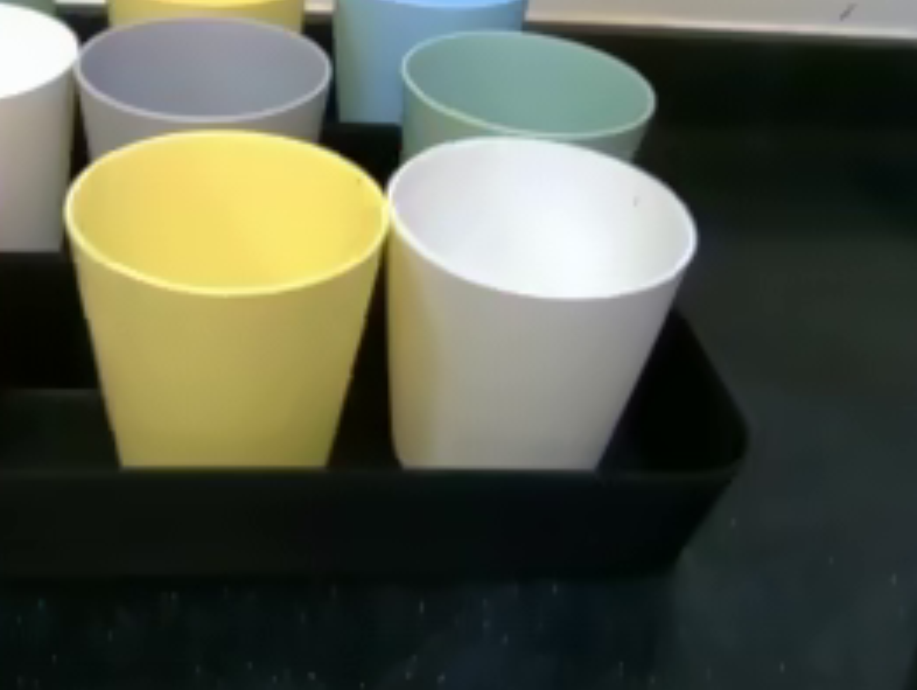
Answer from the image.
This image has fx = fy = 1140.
Planning a pinch grasp: is the yellow cup at 225,222 narrower than the 30 millimeters finger gap?
1) Yes 2) No
=> 2
Let me know the depth of the yellow cup at 225,222.
1) 518 millimeters 2) 294 millimeters 3) 167 millimeters 4) 94 millimeters
=> 2
